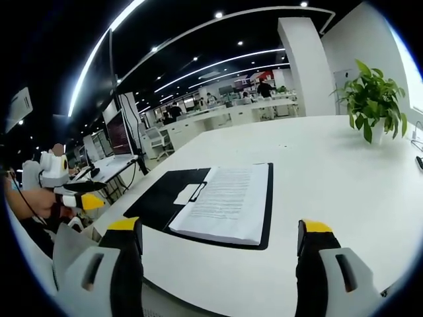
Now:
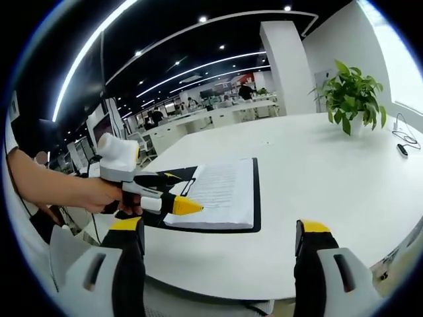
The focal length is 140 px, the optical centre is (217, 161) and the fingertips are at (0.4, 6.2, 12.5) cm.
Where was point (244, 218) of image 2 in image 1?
[251, 233]
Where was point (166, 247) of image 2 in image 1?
[169, 252]
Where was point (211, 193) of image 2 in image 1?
[221, 201]
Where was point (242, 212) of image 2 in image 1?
[250, 227]
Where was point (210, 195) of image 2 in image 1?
[219, 204]
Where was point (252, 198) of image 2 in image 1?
[263, 210]
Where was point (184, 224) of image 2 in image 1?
[190, 232]
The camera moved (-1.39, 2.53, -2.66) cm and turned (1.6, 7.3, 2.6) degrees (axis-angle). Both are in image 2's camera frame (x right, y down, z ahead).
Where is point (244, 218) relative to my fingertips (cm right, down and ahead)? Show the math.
Same point in image 1: (251, 233)
Lens distortion: too large to triangulate
Depth by eye ≈ 26.3 cm
Right of the camera ≈ 5.5 cm
Down from the camera ≈ 11.5 cm
From the fingertips = (right, down, depth) - fingertips = (5.5, 11.5, 26.3) - (0.4, 6.2, 12.5) = (5.1, 5.3, 13.8) cm
Would closing now pinch that exact spot? no
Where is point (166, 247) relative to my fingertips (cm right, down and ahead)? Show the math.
Same point in image 1: (169, 252)
Lens distortion: too large to triangulate
Depth by eye ≈ 24.6 cm
Right of the camera ≈ -10.9 cm
Down from the camera ≈ 18.7 cm
From the fingertips = (right, down, depth) - fingertips = (-10.9, 18.7, 24.6) - (0.4, 6.2, 12.5) = (-11.3, 12.5, 12.1) cm
Would closing now pinch that exact spot? no
